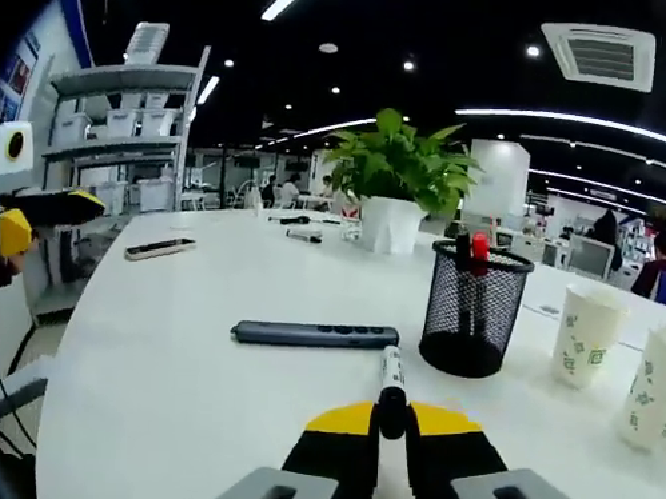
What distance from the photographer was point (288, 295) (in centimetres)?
34.6

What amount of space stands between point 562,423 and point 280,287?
13.71 inches

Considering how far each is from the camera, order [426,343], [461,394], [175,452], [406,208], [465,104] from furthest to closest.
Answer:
[465,104] > [406,208] > [426,343] > [461,394] > [175,452]

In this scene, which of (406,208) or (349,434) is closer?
(349,434)

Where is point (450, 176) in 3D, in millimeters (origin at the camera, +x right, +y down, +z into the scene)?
(265, -174, 595)

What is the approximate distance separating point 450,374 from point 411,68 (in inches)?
154.09

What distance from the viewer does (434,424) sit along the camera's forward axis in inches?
2.94

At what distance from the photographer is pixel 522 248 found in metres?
2.599

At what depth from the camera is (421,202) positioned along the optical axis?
58.7 centimetres

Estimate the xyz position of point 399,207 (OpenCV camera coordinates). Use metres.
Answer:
(0.147, -0.096, 0.614)

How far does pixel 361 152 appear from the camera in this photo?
618 mm

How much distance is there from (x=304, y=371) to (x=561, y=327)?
22.3 centimetres

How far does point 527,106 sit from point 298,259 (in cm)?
434.8

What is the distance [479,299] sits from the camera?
180 millimetres

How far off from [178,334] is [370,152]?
532 mm

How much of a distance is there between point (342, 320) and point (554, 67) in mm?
3521

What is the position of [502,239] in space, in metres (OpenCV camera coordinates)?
(1.976, -0.157, 2.880)

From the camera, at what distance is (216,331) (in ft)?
0.796

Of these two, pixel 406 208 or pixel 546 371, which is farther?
pixel 406 208

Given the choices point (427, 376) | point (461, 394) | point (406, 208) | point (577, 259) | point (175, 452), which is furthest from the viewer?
point (577, 259)

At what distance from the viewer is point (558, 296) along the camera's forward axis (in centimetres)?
41.6

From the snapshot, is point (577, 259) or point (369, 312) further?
point (577, 259)

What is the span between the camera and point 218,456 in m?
0.109
